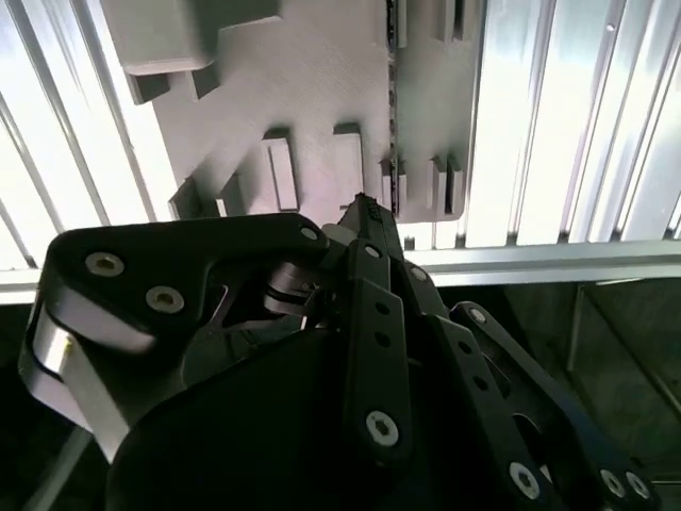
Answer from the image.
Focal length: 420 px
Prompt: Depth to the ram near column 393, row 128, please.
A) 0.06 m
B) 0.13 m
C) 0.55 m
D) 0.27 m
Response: D)

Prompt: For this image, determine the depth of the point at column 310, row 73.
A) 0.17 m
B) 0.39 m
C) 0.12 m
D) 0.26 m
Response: D)

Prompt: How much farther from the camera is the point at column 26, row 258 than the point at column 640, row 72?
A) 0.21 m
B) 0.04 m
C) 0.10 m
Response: C)

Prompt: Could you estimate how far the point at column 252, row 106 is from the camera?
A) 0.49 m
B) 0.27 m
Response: B)

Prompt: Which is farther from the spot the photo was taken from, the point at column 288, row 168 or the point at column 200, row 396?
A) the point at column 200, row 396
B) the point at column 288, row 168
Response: B)

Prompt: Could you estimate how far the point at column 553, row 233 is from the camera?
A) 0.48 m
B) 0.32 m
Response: B)

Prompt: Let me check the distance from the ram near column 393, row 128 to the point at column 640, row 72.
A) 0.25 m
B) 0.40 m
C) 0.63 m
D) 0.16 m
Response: D)

